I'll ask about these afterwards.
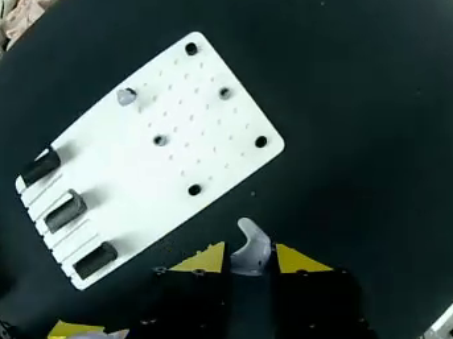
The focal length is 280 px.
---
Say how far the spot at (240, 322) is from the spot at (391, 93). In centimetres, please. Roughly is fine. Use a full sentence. The segment joining the spot at (240, 322) and the spot at (391, 93) has a length of 32 centimeters.
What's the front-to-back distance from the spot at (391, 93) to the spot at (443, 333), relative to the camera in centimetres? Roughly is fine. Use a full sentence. Compared with the spot at (391, 93), the spot at (443, 333) is farther from the lens by 73 centimeters.
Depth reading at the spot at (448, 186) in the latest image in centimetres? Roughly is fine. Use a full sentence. The z-distance from the camera to the spot at (448, 186) in the latest image is 28 centimeters.
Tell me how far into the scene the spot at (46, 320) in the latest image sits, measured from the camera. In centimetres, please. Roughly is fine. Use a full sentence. Along the camera's viewing axis, the spot at (46, 320) in the latest image is 30 centimeters out.
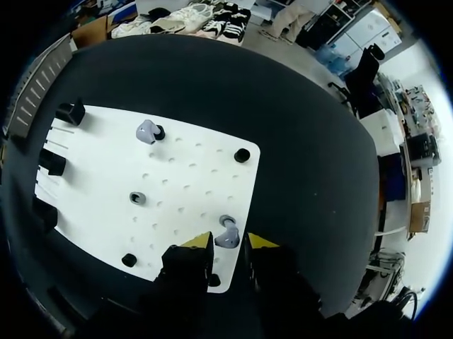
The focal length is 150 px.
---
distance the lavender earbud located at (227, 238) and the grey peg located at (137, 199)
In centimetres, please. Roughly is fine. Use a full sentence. The lavender earbud located at (227, 238) and the grey peg located at (137, 199) are 8 centimeters apart.
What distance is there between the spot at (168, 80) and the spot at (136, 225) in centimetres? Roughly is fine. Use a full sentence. Going straight from the spot at (168, 80) to the spot at (136, 225) covers 17 centimeters.
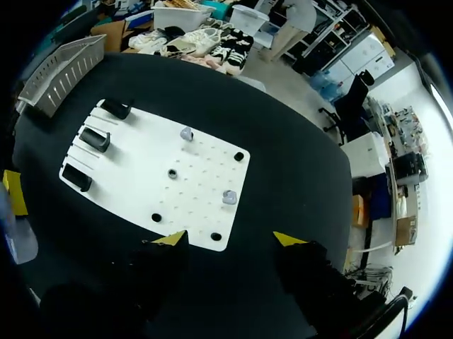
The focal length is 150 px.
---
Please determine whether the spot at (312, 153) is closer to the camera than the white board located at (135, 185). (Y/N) N
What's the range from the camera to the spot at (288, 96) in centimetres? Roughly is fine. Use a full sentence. Looking through the camera, the spot at (288, 96) is about 163 centimeters away.
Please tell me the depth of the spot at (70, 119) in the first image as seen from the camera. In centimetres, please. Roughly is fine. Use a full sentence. The spot at (70, 119) in the first image lies at roughly 29 centimeters from the camera.
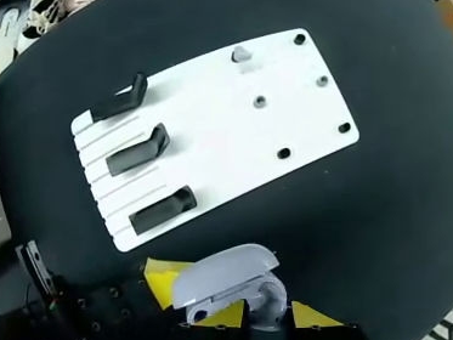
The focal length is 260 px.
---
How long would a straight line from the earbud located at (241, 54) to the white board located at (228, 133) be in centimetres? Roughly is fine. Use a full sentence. Taking depth into account, the earbud located at (241, 54) and the white board located at (228, 133) are 8 centimeters apart.
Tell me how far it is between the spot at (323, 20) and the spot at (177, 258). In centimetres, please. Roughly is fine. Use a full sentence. The distance of the spot at (323, 20) from the spot at (177, 258) is about 35 centimeters.
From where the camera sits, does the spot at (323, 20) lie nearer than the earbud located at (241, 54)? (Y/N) N
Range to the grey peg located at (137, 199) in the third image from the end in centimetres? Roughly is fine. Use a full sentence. The image puts the grey peg located at (137, 199) in the third image from the end at a depth of 11 centimeters.
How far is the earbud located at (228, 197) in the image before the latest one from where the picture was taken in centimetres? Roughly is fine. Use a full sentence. The camera is separated from the earbud located at (228, 197) in the image before the latest one by 18 centimeters.
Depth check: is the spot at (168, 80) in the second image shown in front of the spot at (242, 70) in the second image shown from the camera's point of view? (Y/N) Y
